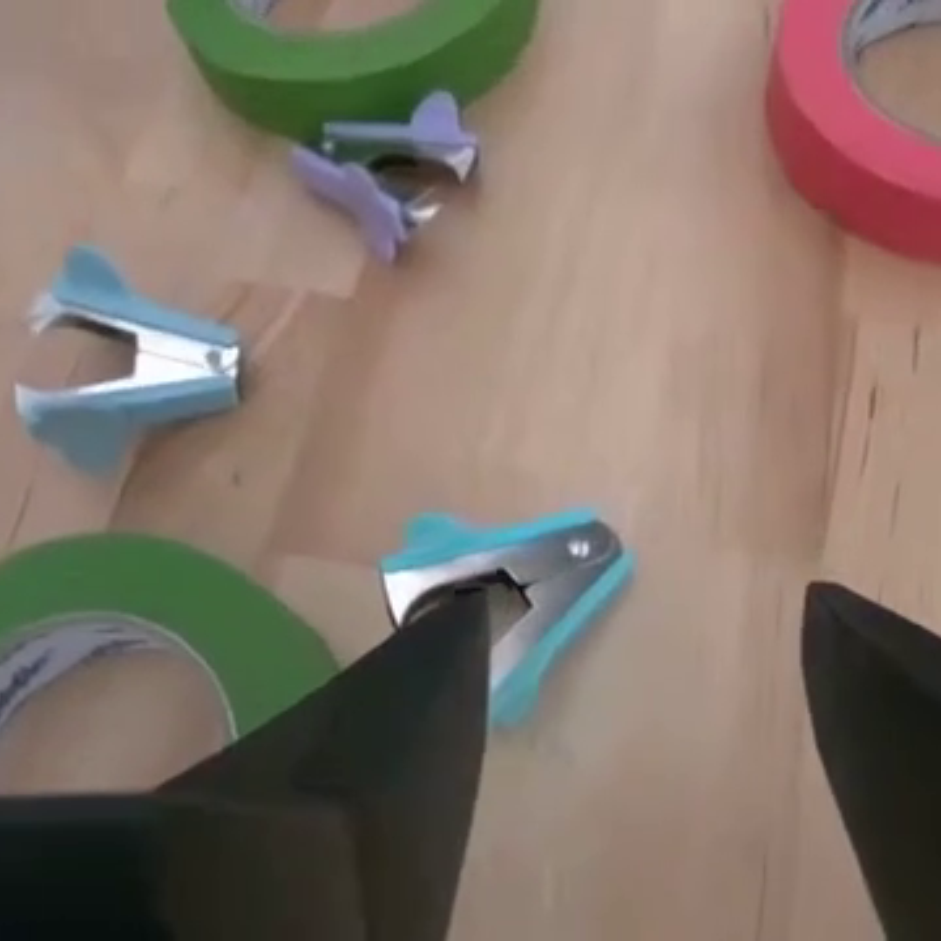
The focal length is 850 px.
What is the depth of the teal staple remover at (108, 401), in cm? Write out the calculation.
Real size ≈ 4.9 cm
Edges: (72, 465), (163, 306)
Size in pixels = sqrt((163 - 72)^2 + (465 - 306)^2) = 183 px
Distance = focal length * real size / size in pixels = 850 * 4.9 / 183 = 22.8 cm
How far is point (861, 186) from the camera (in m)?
0.23
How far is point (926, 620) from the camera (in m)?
0.20
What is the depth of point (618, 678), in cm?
19.9
